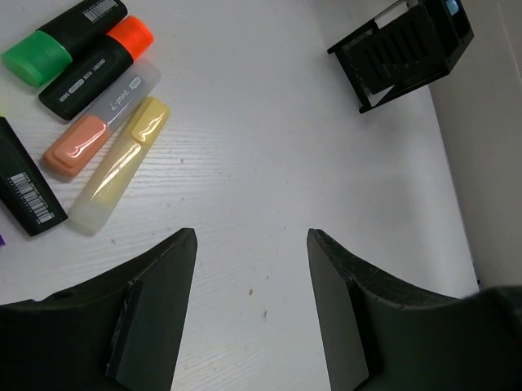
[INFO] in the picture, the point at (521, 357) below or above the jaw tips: below
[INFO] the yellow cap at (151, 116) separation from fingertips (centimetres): 16
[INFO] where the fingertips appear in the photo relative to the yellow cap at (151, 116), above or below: below
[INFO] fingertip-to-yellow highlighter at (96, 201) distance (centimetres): 14
